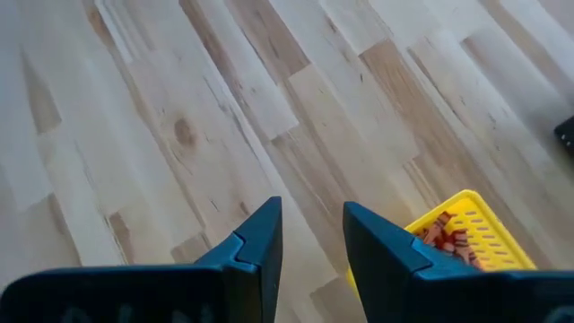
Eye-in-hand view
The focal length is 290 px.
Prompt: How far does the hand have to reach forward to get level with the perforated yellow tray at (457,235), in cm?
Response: 10.7

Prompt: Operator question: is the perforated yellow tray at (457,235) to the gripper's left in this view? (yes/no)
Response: no

